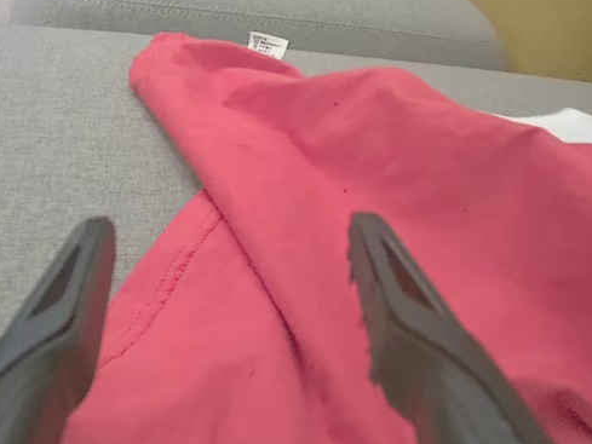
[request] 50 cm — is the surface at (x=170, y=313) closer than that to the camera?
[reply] Yes.
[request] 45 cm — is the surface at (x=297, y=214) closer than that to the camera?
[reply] Yes.
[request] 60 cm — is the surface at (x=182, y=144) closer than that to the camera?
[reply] Yes.
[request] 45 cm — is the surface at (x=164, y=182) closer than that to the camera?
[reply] Yes.
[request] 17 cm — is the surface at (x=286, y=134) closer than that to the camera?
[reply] No.
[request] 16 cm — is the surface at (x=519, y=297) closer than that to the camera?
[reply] No.
